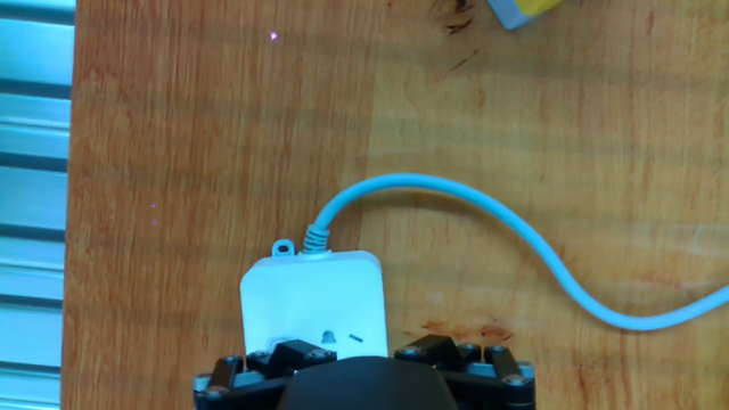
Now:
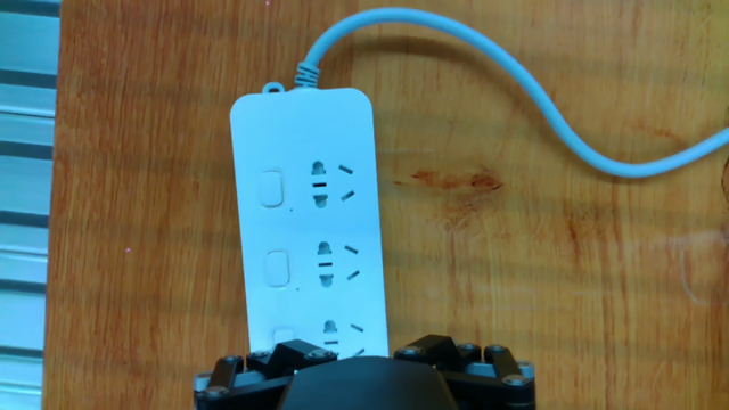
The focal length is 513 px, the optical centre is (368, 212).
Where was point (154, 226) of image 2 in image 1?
[164, 377]
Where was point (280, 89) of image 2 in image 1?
[290, 247]
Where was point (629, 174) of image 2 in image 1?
[636, 328]
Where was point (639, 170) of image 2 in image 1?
[646, 323]
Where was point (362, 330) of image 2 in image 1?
out of view
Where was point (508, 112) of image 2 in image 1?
[517, 264]
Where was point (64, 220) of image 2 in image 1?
[75, 372]
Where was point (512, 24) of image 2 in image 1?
[521, 179]
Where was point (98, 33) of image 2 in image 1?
[106, 190]
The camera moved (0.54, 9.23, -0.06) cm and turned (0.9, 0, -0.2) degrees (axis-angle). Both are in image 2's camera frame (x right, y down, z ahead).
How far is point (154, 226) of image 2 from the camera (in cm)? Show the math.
Match in image 1: (164, 377)
Lens distortion: small
Corrected for the turn = (164, 377) rotated by (-0.9, 0, 0.2) degrees = (162, 385)
Shift in y = 385 - 226 = 159 px
Pixels from centre = 385 - 212 = 173 px
Depth = (focal length · move down - pixels from centre · move ahead) / shift = (513 · 9.23 - 173 · (-0.06)) / 159 = (4734.99 - (-10.38)) / 159 = 4745.37 / 159 = 29.8 cm
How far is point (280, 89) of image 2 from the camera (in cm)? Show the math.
Match in image 1: (290, 247)
Lens distortion: small
Corrected for the turn = (290, 247) rotated by (-0.9, 0, 0.2) degrees = (290, 255)
Shift in y = 255 - 89 = 166 px
Pixels from centre = 255 - 212 = 43 px
Depth = (focal length · move down - pixels from centre · move ahead) / shift = (513 · 9.23 - 43 · (-0.06)) / 166 = (4734.99 - (-2.58)) / 166 = 4737.57 / 166 = 28.5 cm
